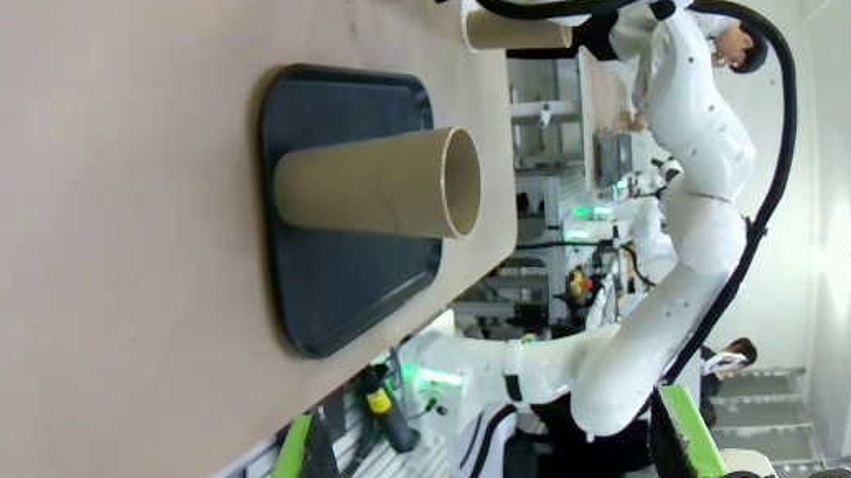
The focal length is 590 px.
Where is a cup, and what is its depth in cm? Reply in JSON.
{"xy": [411, 183], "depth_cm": 42.2}
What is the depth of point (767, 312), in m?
4.765
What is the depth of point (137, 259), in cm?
35.1
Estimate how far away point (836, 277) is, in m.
3.959
